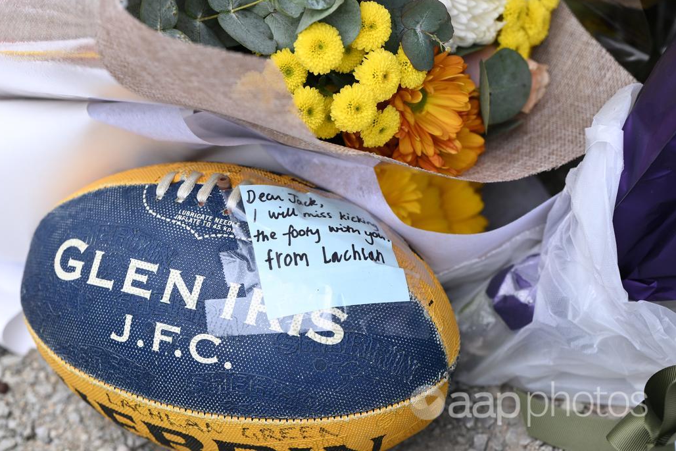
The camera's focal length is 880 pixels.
> Measure the width of the handwritten note near (x=319, y=253) from the image. Tell me briefly.
About 70 millimetres across.
> The orange chrysanthemum near (x=439, y=120): how wide? Tell me briefly.
68 millimetres
